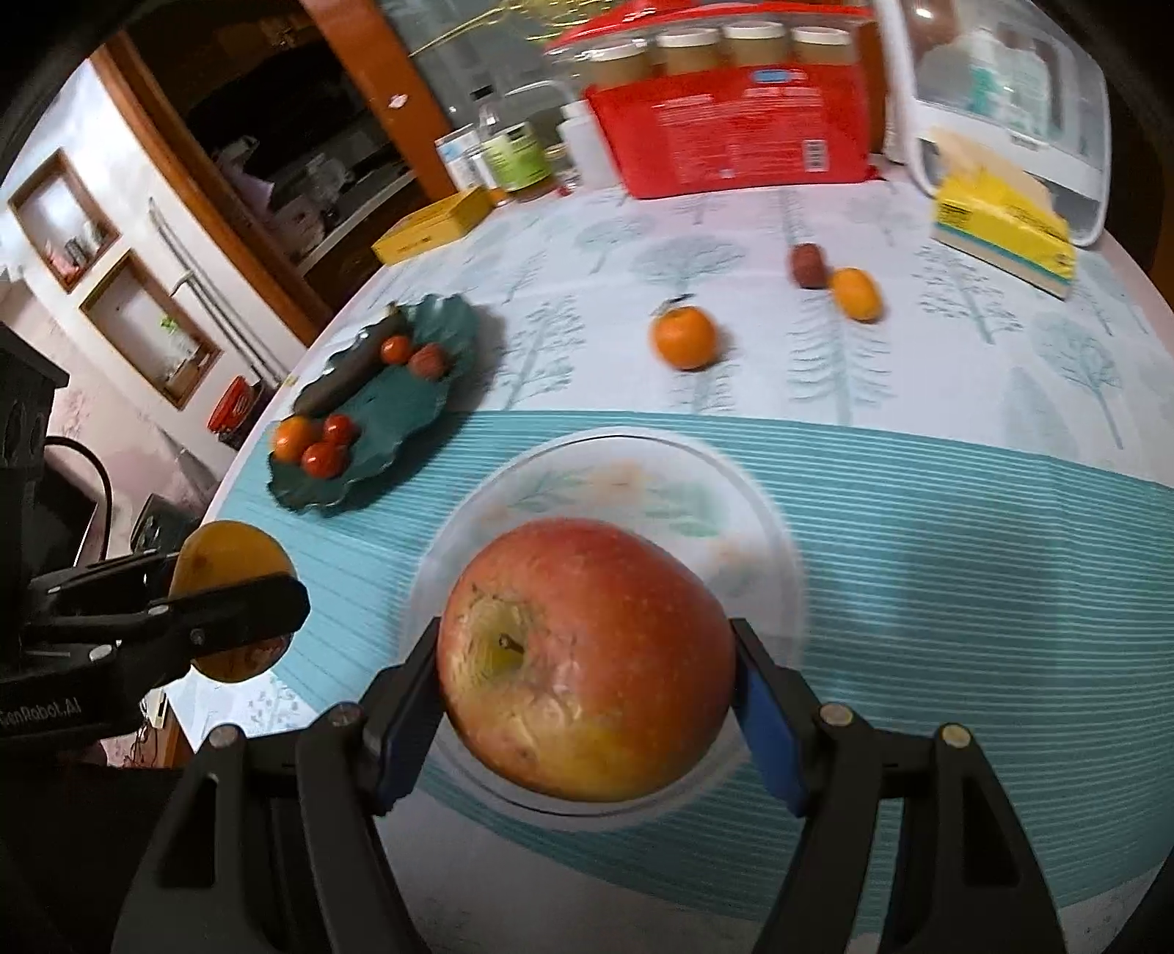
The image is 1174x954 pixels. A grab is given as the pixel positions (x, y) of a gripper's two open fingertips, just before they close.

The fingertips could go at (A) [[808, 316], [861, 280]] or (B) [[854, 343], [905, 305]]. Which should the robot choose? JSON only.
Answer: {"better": "A", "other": "slips"}

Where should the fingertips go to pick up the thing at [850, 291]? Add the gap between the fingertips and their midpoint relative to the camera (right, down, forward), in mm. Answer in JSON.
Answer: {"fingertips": [[816, 293], [894, 321]], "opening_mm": 57, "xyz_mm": [169, -126, 228]}

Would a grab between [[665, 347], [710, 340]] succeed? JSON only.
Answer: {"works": false, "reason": "too_narrow"}

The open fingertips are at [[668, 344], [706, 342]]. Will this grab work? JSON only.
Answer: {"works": false, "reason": "too_narrow"}

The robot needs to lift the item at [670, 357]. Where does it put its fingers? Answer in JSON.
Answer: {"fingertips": [[646, 349], [729, 338]]}

